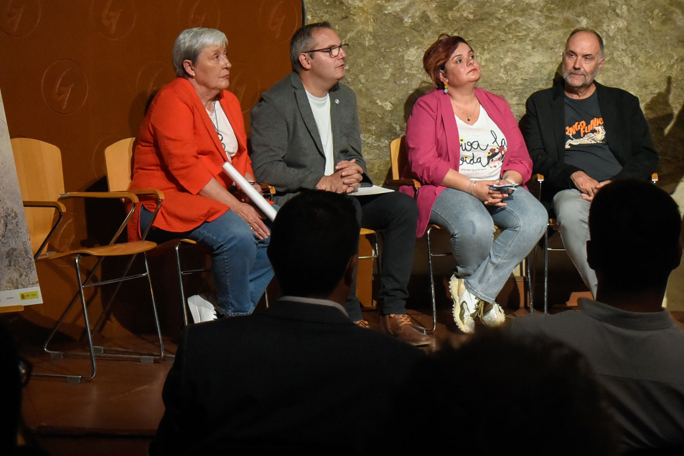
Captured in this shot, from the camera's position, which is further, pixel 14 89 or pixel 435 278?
pixel 435 278

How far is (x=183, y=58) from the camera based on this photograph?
393cm

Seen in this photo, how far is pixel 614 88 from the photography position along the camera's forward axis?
449cm

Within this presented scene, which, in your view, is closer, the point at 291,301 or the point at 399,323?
the point at 291,301

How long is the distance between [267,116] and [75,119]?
0.79 m

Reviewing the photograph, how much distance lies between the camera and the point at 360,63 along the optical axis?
472 centimetres

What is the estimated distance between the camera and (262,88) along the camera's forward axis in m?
4.60

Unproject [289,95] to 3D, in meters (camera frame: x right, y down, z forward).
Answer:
(-0.22, -0.56, 4.16)

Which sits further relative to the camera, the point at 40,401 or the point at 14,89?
the point at 14,89

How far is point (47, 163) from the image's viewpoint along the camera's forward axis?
153 inches

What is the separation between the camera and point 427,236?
4.50 meters

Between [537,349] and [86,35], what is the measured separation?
3.61m

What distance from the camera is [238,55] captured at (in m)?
4.49

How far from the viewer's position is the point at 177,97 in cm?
380

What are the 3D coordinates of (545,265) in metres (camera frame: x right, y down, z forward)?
(0.90, 0.17, 4.35)

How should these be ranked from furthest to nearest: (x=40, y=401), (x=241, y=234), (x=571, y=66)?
(x=571, y=66)
(x=241, y=234)
(x=40, y=401)

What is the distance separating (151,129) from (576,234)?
1805 mm

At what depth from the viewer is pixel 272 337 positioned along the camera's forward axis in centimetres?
168

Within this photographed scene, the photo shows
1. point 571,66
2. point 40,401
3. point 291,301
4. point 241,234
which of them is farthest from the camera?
point 571,66

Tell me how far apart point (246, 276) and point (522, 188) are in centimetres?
131

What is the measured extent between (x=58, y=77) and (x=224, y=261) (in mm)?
1076

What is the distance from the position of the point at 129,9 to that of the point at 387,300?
1.65 metres

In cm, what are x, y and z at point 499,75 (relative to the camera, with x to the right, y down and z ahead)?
(76, -74, 475)
